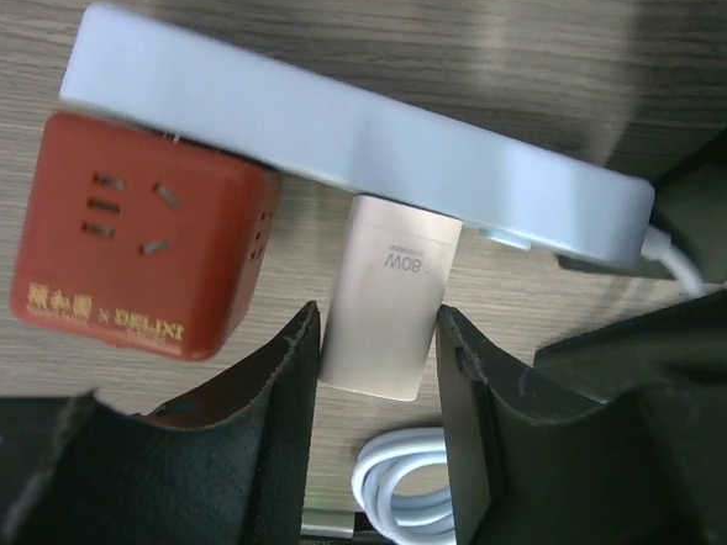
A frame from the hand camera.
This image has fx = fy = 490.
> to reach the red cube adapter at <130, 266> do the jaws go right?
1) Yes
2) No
2
